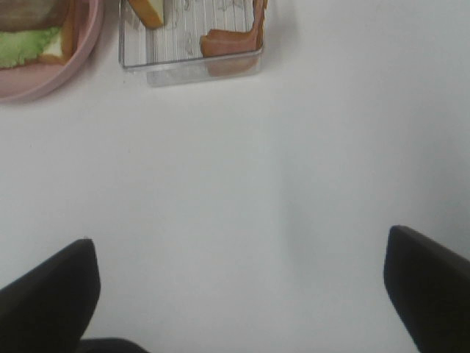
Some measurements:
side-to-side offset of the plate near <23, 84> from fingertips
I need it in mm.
Left by 213 mm.
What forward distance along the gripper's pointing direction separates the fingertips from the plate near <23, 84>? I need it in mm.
293 mm.
